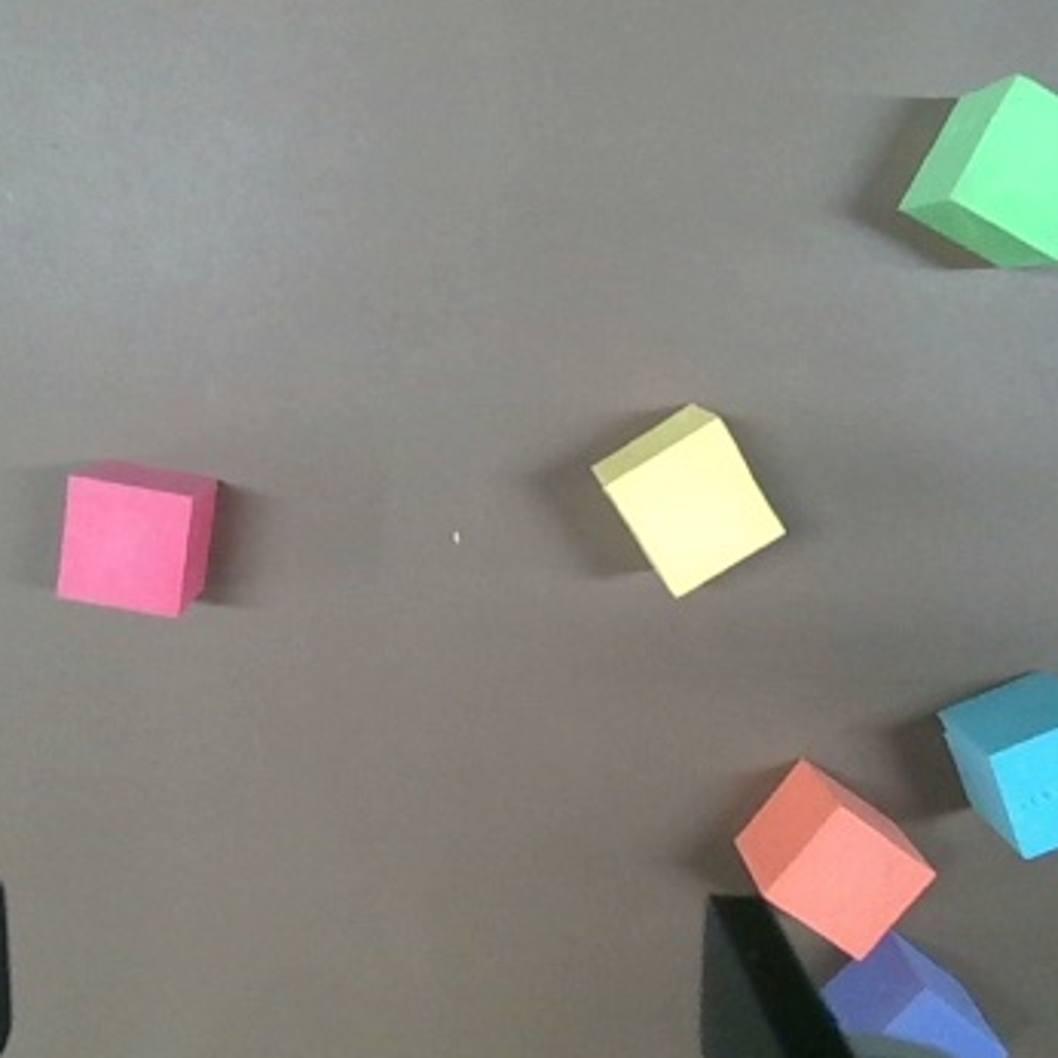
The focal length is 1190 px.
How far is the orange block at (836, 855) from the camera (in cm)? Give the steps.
Actual span ≈ 6.5 cm
Opposite edges: (792, 912), (874, 809)
Span in the image = √((874 − 792)² + (912 − 809)²) = 132 px
Distance from the camera = focal length × actual span ÷ span in the image = 1190 × 6.5 ÷ 132 = 58.6 cm
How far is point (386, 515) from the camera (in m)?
0.609
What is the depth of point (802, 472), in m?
0.601
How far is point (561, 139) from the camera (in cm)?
57.5
